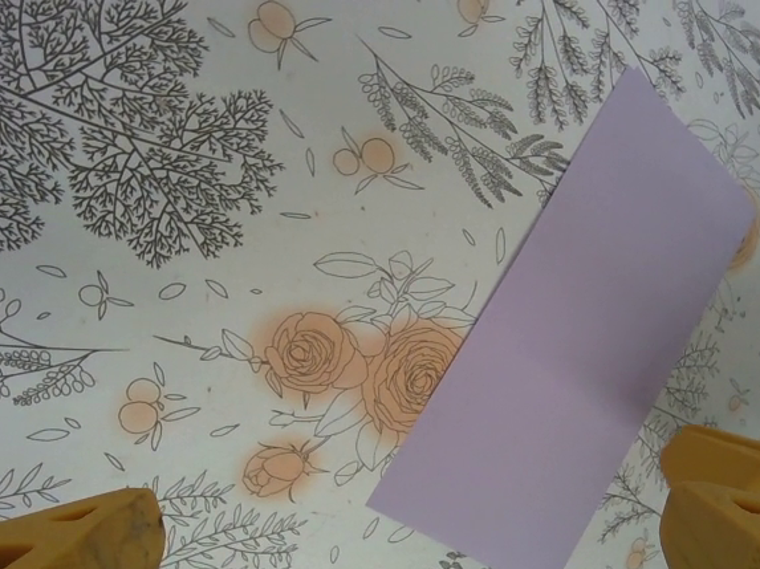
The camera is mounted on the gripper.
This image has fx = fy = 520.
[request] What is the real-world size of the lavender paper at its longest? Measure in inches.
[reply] 7.9
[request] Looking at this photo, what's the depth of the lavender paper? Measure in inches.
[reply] 8.4
